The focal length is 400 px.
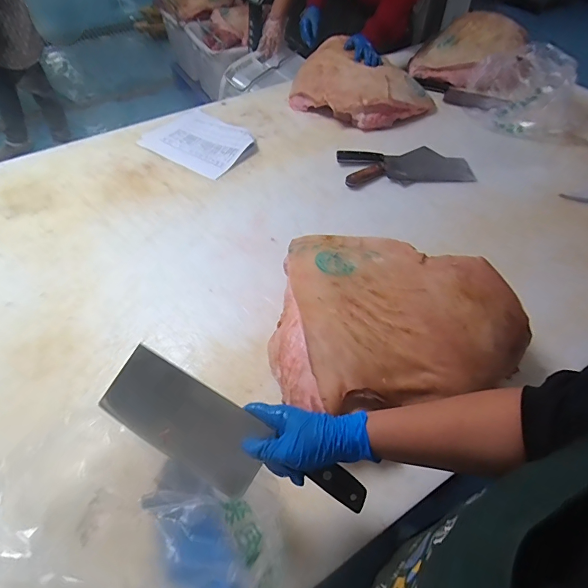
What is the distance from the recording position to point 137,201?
1.003 metres

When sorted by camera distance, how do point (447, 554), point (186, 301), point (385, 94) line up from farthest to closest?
point (385, 94) → point (186, 301) → point (447, 554)

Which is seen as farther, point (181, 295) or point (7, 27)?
point (7, 27)

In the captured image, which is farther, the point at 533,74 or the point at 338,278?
the point at 533,74

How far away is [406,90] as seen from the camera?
1281 millimetres

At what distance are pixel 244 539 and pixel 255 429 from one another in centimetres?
10.5

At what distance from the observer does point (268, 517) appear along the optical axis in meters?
0.537

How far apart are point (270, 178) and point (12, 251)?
618 mm

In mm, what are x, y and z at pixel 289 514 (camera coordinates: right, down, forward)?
(-6, 298, 546)

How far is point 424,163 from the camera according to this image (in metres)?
1.087

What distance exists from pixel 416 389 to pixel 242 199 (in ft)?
2.118

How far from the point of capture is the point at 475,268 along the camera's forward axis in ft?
2.061

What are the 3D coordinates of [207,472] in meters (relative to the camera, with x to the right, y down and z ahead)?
(-0.095, 0.197, 0.445)

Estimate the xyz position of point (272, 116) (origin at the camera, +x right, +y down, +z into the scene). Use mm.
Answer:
(-72, -584, 1327)

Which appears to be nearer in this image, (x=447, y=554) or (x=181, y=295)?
(x=447, y=554)

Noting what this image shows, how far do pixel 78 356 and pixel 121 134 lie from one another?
31.95 inches

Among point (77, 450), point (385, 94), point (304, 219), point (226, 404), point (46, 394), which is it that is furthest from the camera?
point (385, 94)

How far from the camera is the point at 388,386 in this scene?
0.559 m

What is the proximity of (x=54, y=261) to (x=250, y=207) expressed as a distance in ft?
1.463

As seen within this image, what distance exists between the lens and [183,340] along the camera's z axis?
0.735m

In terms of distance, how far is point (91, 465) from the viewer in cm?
54.2

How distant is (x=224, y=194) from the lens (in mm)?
1016

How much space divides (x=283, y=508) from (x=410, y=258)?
0.439m
